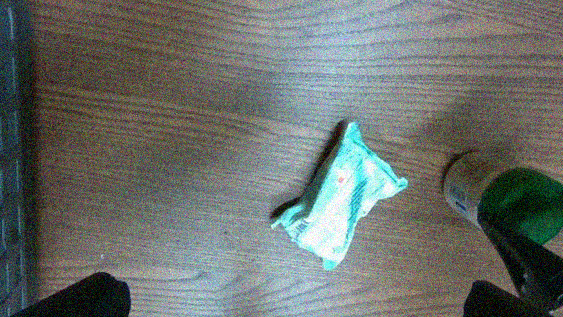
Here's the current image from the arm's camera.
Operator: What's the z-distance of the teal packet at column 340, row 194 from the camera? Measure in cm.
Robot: about 31.7 centimetres
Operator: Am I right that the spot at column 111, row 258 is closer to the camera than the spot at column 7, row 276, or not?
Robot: no
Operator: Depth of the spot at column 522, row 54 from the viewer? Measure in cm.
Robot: about 32.7 centimetres
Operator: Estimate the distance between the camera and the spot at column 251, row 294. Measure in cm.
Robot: about 36.9 centimetres
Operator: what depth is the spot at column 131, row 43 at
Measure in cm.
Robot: about 29.6 centimetres
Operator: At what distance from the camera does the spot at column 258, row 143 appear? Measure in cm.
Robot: about 32.7 centimetres
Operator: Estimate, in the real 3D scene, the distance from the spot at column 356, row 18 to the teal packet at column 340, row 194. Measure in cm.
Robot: about 15.3 centimetres
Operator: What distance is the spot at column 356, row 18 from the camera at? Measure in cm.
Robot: about 30.6 centimetres
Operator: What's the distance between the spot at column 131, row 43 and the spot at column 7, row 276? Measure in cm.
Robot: about 20.0 centimetres
